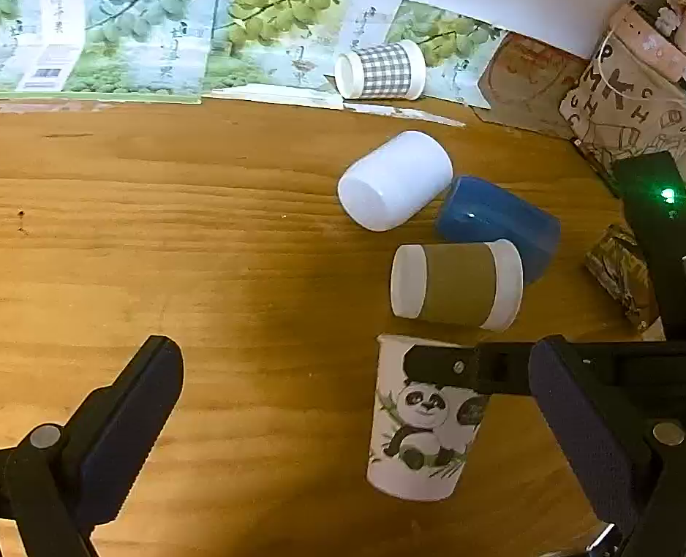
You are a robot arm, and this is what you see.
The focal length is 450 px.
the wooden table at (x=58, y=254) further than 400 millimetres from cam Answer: No
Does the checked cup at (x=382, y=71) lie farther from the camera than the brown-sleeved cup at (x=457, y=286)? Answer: Yes
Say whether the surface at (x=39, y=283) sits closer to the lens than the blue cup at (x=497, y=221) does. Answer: Yes
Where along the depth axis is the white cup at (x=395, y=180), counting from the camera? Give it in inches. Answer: 13.3 inches
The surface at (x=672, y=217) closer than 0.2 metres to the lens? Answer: Yes
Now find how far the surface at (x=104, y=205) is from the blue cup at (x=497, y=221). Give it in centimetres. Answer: 31.0 centimetres
